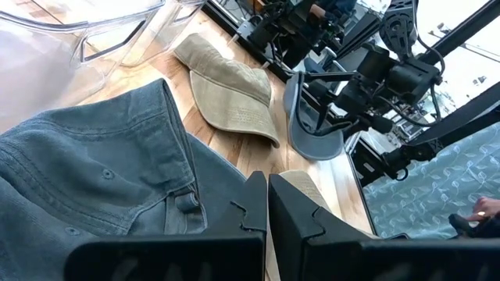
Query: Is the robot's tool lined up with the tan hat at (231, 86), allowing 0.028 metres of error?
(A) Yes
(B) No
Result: (B)
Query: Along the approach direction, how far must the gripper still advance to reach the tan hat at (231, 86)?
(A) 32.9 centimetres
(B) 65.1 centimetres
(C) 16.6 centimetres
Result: (A)
